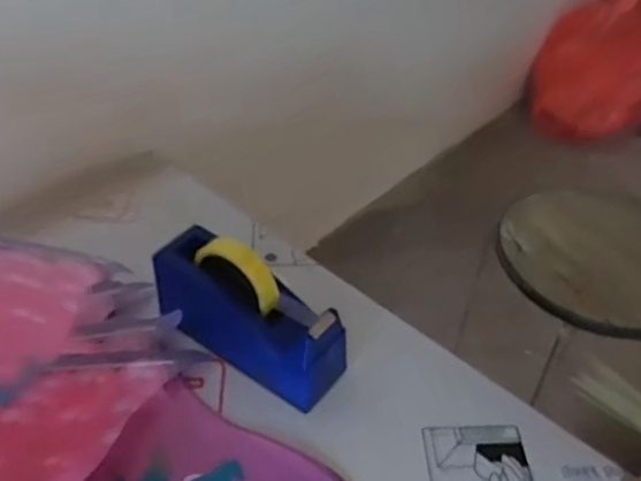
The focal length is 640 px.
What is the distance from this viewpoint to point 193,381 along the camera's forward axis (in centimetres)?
64.3

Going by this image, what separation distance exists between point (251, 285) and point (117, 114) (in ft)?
2.978

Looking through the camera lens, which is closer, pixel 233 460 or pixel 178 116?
pixel 233 460

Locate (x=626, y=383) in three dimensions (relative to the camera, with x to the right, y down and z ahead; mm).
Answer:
(549, 257, 1147)

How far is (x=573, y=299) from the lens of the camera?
0.871 m

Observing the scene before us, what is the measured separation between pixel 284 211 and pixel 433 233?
45.7cm

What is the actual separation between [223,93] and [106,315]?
0.927 meters

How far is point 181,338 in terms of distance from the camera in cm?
66.9

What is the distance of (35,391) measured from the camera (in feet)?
1.947

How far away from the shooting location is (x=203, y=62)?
144.9cm

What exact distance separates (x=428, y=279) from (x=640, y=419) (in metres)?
0.532

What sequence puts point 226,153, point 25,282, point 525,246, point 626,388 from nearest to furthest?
1. point 25,282
2. point 525,246
3. point 626,388
4. point 226,153

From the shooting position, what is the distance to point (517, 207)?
0.948m

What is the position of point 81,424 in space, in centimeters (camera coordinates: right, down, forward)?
(-21.4, 16.4, 57.2)

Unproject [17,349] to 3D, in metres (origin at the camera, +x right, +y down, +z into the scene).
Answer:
(-0.210, 0.076, 0.445)

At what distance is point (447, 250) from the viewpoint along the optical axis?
56.86 inches

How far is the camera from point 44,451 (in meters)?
0.544

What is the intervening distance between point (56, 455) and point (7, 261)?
16.9 cm

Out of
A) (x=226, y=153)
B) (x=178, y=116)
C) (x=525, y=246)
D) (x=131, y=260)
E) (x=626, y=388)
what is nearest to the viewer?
(x=131, y=260)

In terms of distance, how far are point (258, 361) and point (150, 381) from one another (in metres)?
0.105

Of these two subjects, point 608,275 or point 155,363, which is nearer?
point 155,363

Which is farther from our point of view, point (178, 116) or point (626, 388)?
point (178, 116)

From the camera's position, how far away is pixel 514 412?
626 mm
